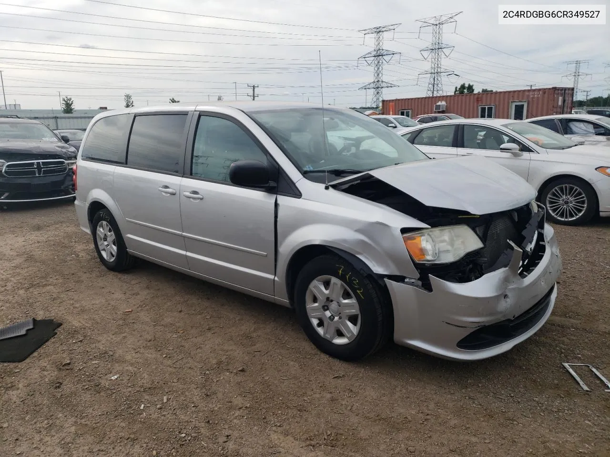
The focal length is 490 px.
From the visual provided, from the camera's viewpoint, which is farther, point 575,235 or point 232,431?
point 575,235

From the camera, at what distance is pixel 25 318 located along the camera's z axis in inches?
170

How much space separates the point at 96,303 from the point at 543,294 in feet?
12.4

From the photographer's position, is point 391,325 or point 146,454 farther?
point 391,325

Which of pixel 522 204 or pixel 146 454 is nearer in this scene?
pixel 146 454

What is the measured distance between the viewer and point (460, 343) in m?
2.89

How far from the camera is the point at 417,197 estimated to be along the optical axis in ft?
9.64

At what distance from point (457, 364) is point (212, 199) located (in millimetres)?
2182

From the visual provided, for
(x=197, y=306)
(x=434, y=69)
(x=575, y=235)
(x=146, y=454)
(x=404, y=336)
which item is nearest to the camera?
(x=146, y=454)

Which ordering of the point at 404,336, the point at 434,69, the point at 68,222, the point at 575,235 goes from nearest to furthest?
1. the point at 404,336
2. the point at 575,235
3. the point at 68,222
4. the point at 434,69

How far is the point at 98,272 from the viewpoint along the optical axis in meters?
5.49

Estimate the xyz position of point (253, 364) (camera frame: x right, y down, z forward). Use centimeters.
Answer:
(-36, 94, 339)

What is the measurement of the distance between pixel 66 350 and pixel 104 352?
306mm

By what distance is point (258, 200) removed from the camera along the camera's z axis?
3.60 metres

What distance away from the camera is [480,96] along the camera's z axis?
1133 inches

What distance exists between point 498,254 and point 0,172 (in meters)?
9.16

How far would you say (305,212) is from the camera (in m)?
3.32

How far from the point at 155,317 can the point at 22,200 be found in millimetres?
6506

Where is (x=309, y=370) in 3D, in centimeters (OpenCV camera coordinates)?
(3, 95, 326)

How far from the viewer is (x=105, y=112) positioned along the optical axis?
17.9 ft

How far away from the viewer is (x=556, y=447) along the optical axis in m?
2.43

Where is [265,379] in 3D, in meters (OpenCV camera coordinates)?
(-0.26, 0.99, 3.19)

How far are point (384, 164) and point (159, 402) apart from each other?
7.65ft
